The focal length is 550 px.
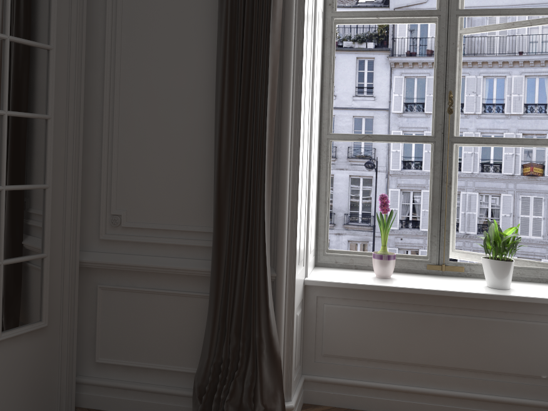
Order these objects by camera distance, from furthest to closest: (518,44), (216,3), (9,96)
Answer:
(518,44)
(216,3)
(9,96)

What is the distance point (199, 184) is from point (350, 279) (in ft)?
3.23

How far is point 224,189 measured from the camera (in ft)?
8.75

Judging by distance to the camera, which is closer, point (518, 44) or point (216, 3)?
point (216, 3)

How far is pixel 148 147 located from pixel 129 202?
12.0 inches

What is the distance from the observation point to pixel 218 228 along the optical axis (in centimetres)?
267

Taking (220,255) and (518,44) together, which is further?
(518,44)

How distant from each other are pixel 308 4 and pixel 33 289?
1.93 m

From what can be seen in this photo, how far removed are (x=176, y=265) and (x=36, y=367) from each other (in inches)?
31.9

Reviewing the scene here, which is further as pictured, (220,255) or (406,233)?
(406,233)

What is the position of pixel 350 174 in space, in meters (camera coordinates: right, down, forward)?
(0.85, -0.35, 6.13)

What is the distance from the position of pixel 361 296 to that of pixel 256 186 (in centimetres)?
91

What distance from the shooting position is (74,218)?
9.26 feet

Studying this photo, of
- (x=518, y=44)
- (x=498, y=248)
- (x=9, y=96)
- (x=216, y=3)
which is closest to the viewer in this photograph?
(x=9, y=96)

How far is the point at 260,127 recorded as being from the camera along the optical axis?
103 inches

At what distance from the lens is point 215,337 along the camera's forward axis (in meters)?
2.72

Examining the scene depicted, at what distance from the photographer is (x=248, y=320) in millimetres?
2678

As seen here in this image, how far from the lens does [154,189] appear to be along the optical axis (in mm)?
2859

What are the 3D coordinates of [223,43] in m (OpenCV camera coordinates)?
(-0.24, -0.78, 2.61)

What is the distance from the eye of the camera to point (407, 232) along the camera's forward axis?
610 centimetres

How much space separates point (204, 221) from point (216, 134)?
0.45 m

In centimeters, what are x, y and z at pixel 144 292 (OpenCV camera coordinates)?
(-67, 45, 290)

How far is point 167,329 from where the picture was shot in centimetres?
289
